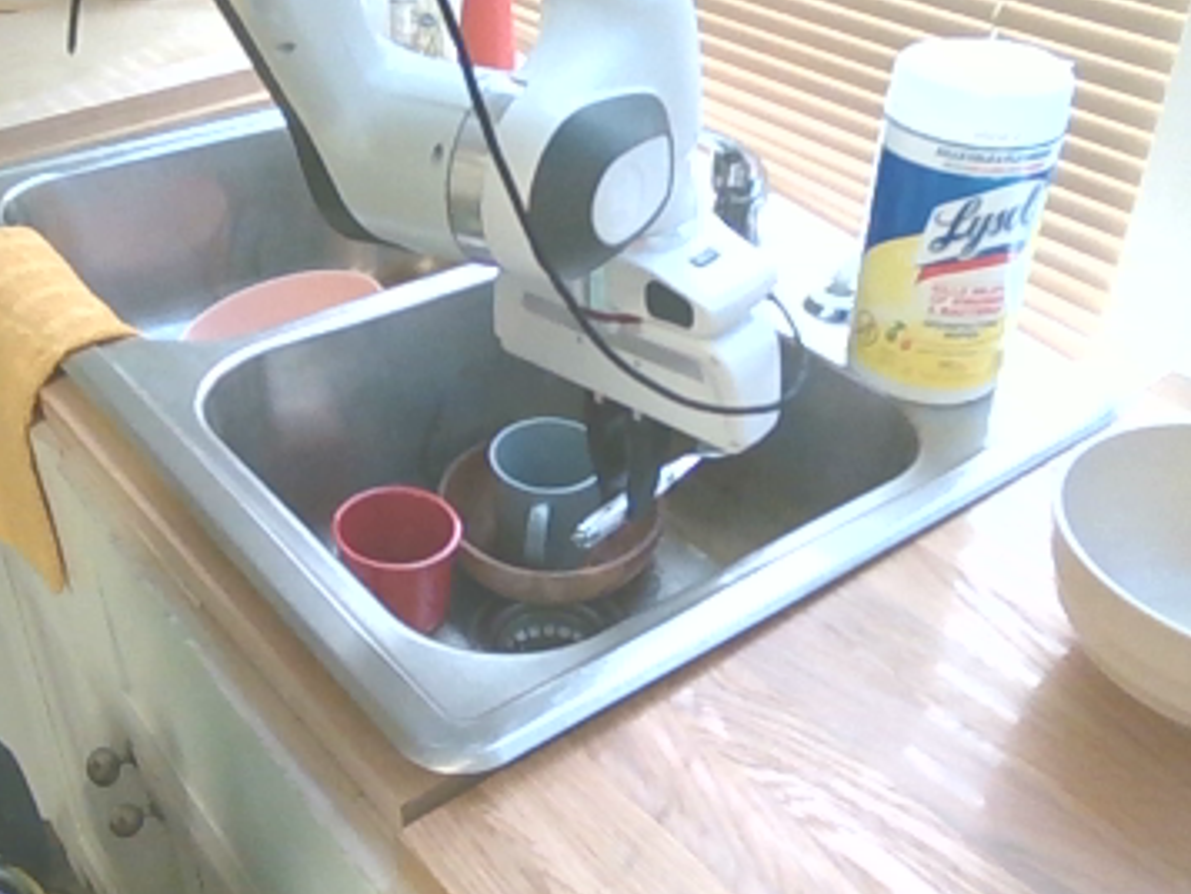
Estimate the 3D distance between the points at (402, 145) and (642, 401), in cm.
22.6
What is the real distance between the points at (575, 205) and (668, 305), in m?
0.118
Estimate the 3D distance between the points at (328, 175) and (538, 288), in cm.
17.9
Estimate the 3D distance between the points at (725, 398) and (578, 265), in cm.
13.8
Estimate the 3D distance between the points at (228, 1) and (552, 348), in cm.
31.4
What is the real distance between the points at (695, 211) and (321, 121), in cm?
20.7
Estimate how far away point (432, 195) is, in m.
0.626
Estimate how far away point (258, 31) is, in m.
0.577
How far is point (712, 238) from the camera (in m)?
0.724
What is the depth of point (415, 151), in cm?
62.6
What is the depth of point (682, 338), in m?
0.713
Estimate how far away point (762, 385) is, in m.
0.723
